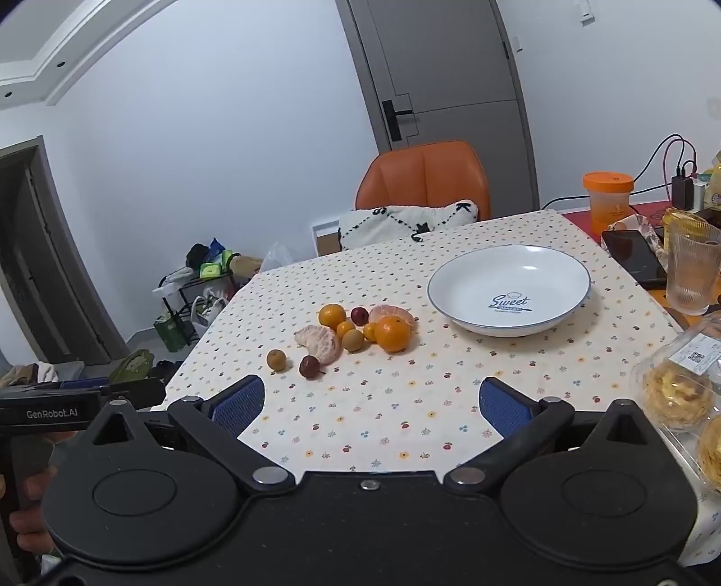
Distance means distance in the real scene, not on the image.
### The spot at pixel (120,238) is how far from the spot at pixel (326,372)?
256 cm or so.

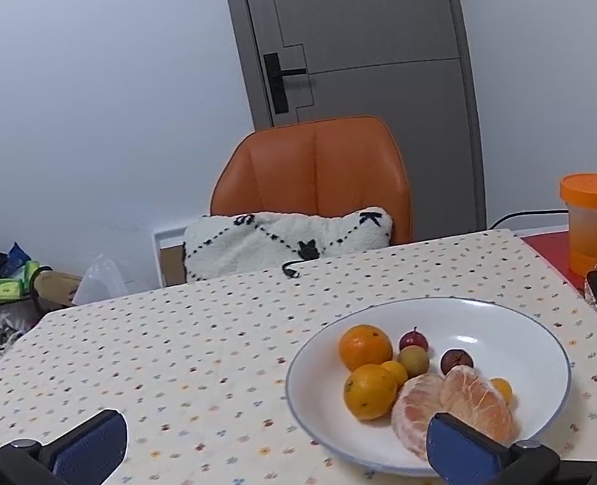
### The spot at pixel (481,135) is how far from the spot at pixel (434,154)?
22 cm or so.

